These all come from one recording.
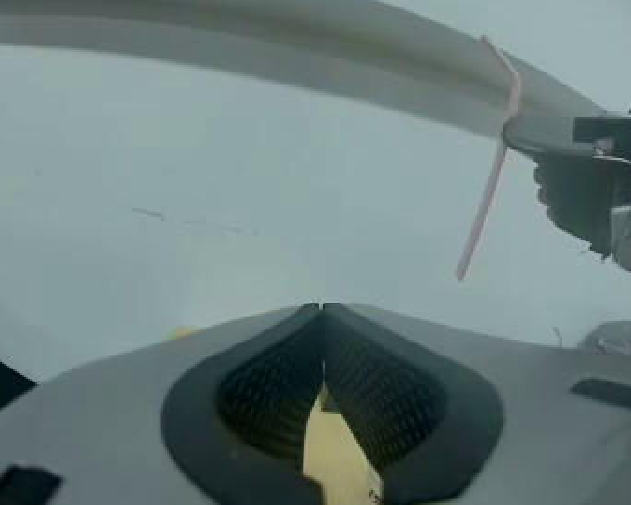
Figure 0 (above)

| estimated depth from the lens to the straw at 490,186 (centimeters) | 70.5 |
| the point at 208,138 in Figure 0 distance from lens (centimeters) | 56.7 |
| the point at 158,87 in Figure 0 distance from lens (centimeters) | 52.1 |
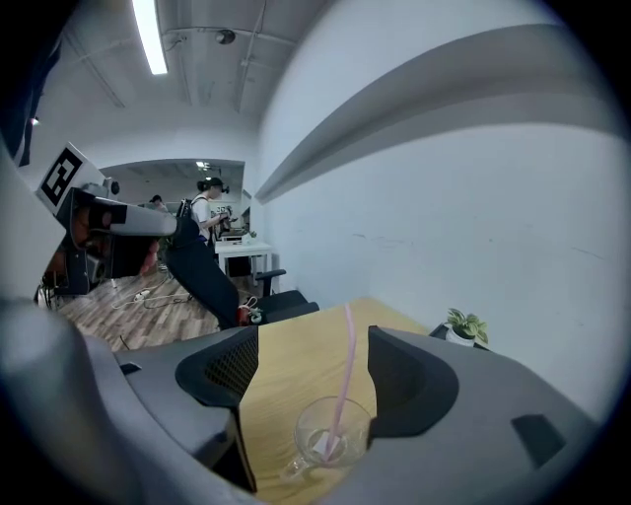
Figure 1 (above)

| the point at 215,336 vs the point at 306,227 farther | point at 306,227 |
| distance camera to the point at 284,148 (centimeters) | 102.7 |
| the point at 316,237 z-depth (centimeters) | 99.3 |
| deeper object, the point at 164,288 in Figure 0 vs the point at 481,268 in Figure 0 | point at 481,268 in Figure 0 |
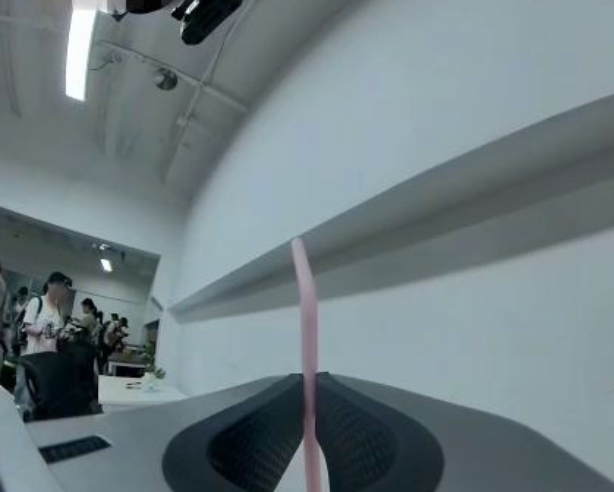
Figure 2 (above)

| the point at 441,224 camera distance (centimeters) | 49.8 |
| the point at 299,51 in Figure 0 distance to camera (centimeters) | 55.3 |
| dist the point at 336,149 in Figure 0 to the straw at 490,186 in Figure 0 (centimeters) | 46.3 |
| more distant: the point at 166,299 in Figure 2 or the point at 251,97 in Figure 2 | point at 166,299 in Figure 2 |
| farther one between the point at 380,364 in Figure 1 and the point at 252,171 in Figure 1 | point at 252,171 in Figure 1 |
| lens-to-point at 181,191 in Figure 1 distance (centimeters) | 390.6 |
